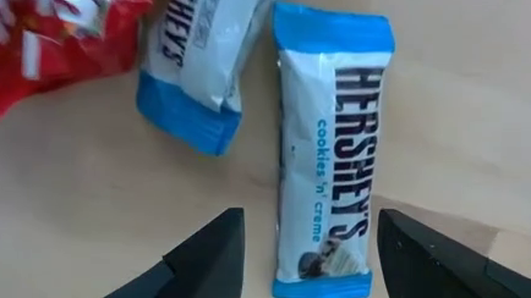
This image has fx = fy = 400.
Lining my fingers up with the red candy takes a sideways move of 7 centimetres to the left.
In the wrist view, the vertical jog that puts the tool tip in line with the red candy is 6 centimetres up.
